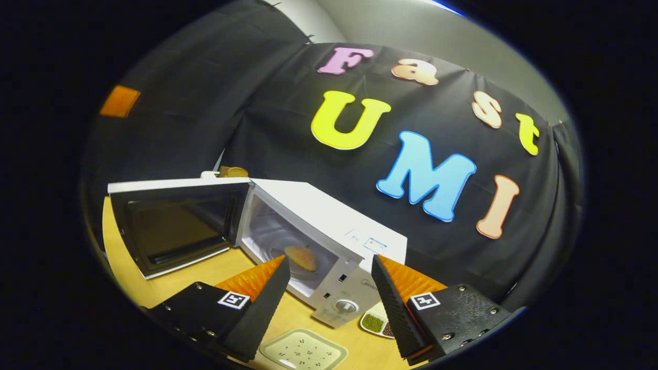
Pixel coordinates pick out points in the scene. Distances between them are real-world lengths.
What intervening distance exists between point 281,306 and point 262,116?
95.4 centimetres

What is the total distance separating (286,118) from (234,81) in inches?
21.97

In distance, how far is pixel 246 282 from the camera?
8.7 centimetres

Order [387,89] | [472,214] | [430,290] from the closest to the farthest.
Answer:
[430,290]
[472,214]
[387,89]

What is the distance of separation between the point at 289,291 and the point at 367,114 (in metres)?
0.73

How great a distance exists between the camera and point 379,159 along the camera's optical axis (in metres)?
0.59

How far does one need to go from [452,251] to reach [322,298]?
0.51 metres

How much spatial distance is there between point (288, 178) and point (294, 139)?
0.21 m

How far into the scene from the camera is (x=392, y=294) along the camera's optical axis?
77 mm

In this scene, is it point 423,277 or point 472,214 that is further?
point 472,214

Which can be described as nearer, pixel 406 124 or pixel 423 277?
pixel 423 277

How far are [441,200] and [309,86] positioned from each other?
85.9 cm

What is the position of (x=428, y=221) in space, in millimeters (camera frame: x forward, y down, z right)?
(510, 147, 356)

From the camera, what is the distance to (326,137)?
66.1cm

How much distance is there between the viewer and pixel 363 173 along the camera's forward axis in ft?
2.02

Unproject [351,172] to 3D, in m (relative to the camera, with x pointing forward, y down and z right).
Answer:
(0.634, -0.054, 0.084)

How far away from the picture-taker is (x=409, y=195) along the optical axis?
1.792ft

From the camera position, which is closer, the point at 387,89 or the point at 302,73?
the point at 387,89

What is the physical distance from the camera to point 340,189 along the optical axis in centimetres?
64.8

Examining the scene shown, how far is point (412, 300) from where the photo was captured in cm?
6.0

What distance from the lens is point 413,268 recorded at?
50.6 cm

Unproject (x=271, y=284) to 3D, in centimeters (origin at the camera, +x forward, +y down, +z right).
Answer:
(9.4, 8.0, -4.2)

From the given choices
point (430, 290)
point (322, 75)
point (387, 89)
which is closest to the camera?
point (430, 290)
